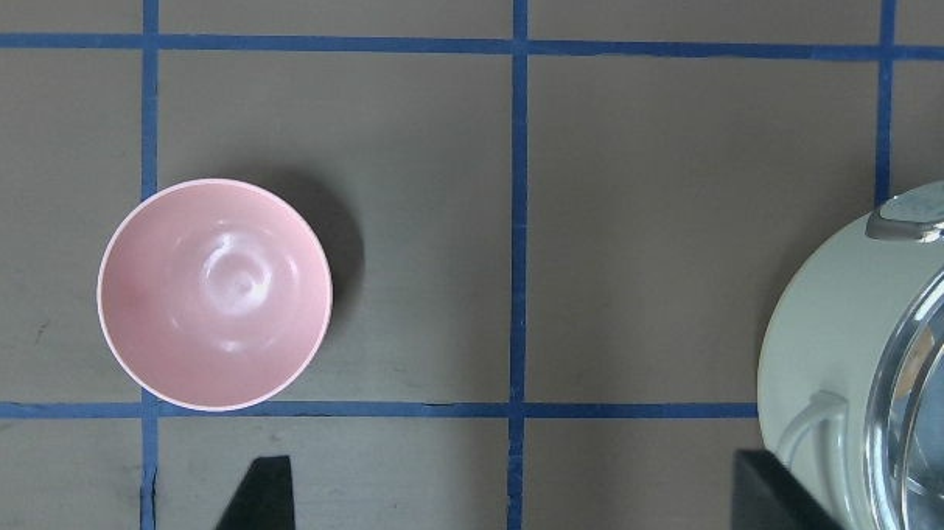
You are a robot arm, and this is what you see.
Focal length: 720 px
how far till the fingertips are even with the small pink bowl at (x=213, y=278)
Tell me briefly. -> 11.8 in more.
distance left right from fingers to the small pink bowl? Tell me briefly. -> Roughly 6.5 in left for the small pink bowl.
